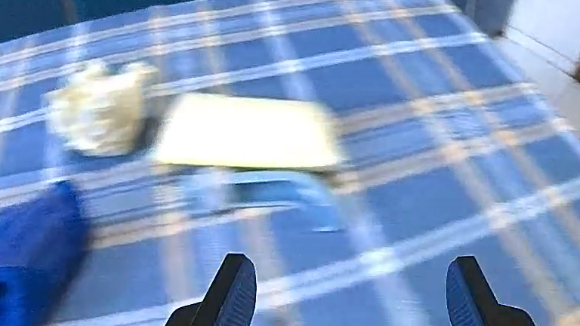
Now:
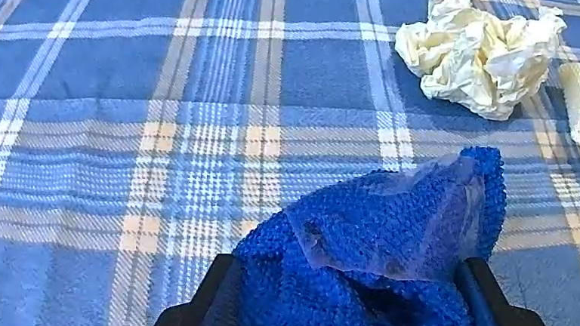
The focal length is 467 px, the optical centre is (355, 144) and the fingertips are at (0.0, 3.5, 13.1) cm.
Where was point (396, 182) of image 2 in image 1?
[7, 213]
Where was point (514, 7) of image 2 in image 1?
[187, 52]
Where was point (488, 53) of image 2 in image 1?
[76, 114]
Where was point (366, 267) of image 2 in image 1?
out of view
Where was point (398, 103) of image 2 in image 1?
[61, 160]
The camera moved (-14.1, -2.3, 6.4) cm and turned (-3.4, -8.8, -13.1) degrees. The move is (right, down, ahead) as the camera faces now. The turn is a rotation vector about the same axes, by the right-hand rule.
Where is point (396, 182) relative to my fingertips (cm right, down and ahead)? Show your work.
Match in image 1: (7, 213)
Lens distortion: too large to triangulate
Depth ≈ 12.4 cm
Right of the camera = (x - centre x) · depth / focal length = (396 - 355) · 12.4 / 467 = 1.1 cm
Down from the camera = (y - centre y) · depth / focal length = (182 - 144) · 12.4 / 467 = 1.0 cm
From the fingertips = (right, down, depth) - fingertips = (1.1, 1.0, 12.4) - (0.0, 3.5, 13.1) = (1.1, -2.5, -0.7) cm
Is that point where the fingertips would close? no
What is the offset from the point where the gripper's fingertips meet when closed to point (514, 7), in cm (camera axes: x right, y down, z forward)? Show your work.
Match in image 1: (187, 52)
Lens distortion: too large to triangulate
Depth ≈ 25.0 cm
Right of the camera ≈ 9.2 cm
Down from the camera ≈ -7.9 cm
From the fingertips = (right, down, depth) - fingertips = (9.2, -7.9, 25.0) - (0.0, 3.5, 13.1) = (9.2, -11.4, 11.9) cm
Is that point where the fingertips would close? no
